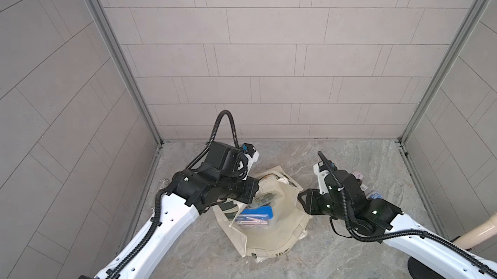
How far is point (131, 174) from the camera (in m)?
1.02
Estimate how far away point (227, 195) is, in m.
0.59
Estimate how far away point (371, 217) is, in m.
0.53
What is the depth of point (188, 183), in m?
0.49
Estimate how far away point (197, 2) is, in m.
0.81
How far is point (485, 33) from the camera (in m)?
0.78
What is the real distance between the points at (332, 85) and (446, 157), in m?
0.51
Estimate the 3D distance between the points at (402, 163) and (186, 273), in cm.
96.7
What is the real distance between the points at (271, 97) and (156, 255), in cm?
80.0
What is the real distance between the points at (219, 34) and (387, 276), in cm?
97.7
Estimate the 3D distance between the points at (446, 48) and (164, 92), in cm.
107.2
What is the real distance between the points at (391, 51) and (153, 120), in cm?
100.1
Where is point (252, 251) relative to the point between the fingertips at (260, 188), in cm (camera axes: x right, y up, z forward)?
-2.4, -18.6, 1.9
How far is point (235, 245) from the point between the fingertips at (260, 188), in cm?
19.1
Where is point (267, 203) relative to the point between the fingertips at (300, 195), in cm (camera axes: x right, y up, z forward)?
-10.0, -5.2, 18.7
